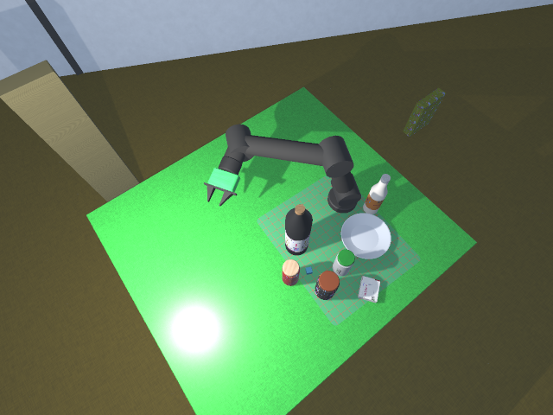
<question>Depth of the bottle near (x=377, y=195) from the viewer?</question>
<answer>Roughly 119.7 centimeters.</answer>
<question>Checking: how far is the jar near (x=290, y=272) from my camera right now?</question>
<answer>It's about 108.3 centimeters away.</answer>
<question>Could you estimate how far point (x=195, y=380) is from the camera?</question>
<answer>Point (x=195, y=380) sits about 107.2 centimeters away.</answer>
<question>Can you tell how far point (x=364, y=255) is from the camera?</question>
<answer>123.0 centimeters or so.</answer>
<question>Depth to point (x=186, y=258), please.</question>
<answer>About 125.8 centimeters from the camera.</answer>
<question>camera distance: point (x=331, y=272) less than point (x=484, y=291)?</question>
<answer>yes</answer>
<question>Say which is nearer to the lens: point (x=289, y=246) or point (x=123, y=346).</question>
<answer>That's point (x=289, y=246).</answer>
